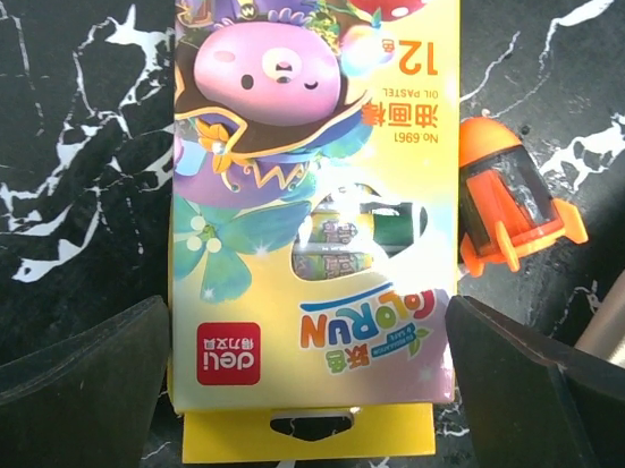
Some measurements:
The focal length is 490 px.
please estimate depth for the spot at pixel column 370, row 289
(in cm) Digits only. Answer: 14.9
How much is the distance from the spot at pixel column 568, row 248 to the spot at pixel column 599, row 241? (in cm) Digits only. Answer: 1.3
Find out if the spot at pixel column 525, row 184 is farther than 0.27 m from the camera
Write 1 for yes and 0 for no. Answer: 0
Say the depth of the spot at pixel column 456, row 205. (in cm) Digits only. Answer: 15.3
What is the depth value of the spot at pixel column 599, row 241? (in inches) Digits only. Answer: 7.1
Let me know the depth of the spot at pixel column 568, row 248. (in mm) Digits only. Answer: 179
